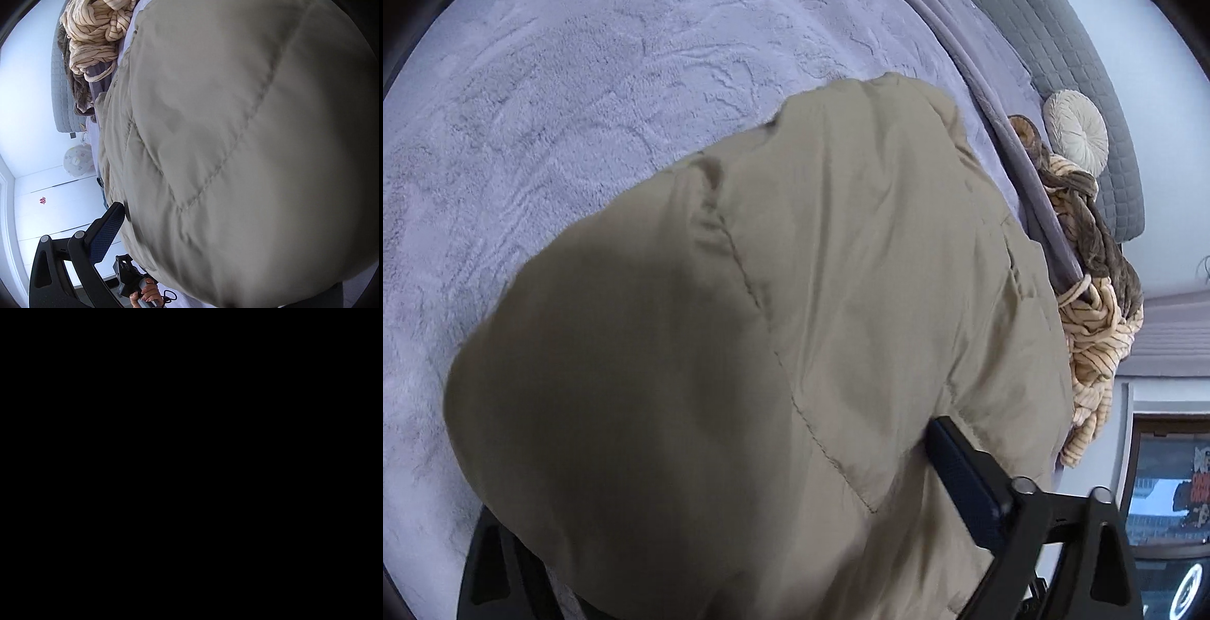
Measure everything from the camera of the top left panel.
From this vantage point, how far off is the point at 79,224, in meters?
Answer:
1.52 metres
From this vantage point, how far off is the point at 68,191, in meters?
Answer:
1.69 metres
From this vantage point, how far off is the point at 82,228, in meters?
Answer:
1.50 metres
